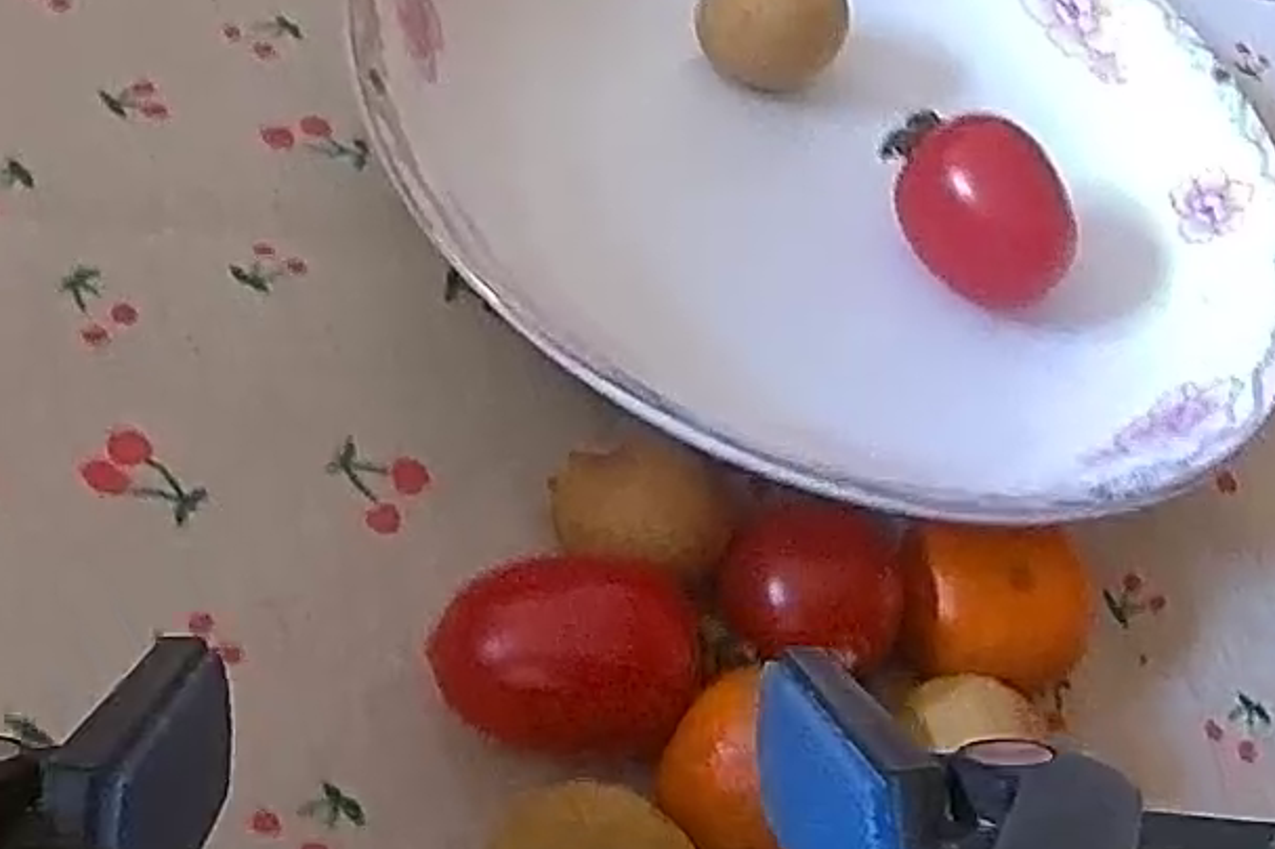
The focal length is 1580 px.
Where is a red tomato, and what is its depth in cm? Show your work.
Location: (561, 656)
Opposite edges: (429, 655), (700, 655)
Apparent span = 700 - 429 = 271 px
Physical span: about 3.7 cm
Distance = focal length * physical span / apparent span = 1580 * 3.7 / 271 = 21.6 cm
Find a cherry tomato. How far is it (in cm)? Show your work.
Location: (981, 200)
Opposite edges: (914, 120), (1049, 289)
Apparent span = sqrt((1049 - 914)^2 + (289 - 120)^2) = 216 px
Physical span: about 3.9 cm
Distance = focal length * physical span / apparent span = 1580 * 3.9 / 216 = 28.5 cm
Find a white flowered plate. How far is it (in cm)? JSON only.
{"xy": [690, 238], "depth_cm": 27.7}
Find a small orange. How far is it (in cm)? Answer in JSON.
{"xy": [992, 599], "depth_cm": 22.6}
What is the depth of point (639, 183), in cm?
28.2
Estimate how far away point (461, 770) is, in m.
0.214
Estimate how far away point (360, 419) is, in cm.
24.5
